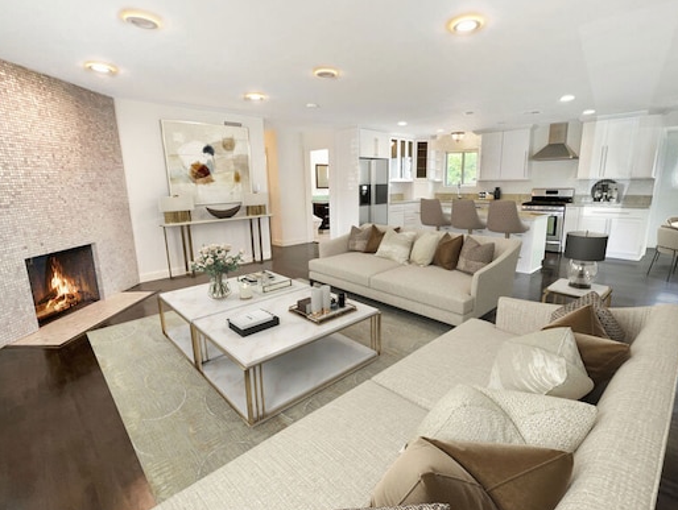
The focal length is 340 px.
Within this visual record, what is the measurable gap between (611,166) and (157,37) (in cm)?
669

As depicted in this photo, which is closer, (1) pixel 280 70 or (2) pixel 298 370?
(2) pixel 298 370

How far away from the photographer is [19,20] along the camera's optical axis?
2.23m

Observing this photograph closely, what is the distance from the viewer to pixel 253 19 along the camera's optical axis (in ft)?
7.08

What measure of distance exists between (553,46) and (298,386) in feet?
10.4

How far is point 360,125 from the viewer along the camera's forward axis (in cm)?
617

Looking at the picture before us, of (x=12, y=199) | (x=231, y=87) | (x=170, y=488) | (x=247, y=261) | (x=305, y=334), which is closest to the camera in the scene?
(x=170, y=488)

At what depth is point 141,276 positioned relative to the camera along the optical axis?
4.78 meters

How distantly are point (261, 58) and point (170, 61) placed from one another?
79 centimetres

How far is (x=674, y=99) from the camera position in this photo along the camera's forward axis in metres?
4.16

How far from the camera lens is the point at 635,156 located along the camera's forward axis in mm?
5287

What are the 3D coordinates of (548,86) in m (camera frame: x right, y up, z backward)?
(2.31, 1.86, -3.56)

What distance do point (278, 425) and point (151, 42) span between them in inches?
111

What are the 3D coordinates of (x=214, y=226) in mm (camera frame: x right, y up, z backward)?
(-1945, 462, -5406)

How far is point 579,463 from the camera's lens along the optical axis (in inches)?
30.6

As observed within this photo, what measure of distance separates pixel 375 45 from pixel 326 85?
1.15 m

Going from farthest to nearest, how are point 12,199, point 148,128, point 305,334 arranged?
1. point 148,128
2. point 12,199
3. point 305,334

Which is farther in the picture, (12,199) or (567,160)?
(567,160)

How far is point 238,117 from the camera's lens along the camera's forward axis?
5203 millimetres

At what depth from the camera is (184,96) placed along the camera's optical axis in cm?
414

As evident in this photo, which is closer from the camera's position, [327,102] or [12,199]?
[12,199]

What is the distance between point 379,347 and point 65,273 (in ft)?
12.1

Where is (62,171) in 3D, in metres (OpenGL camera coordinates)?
(-2.80, 0.85, -3.56)
